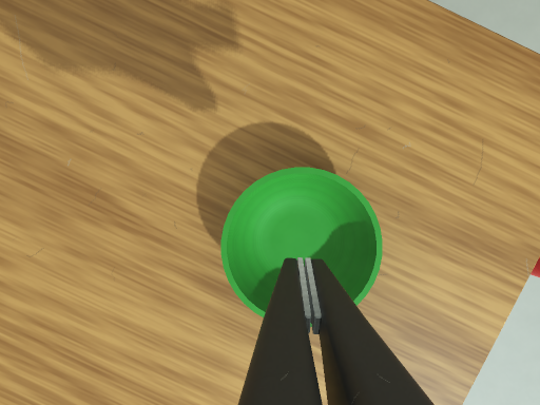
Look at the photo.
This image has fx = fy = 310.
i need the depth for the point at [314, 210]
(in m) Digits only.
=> 0.176
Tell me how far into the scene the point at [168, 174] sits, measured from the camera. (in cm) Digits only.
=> 18.0
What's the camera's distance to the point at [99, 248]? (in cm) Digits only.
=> 18.2
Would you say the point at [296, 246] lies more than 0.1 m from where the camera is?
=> yep
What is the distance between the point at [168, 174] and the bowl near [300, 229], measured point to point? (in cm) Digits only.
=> 8.3
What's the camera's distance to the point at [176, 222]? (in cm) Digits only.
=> 18.1
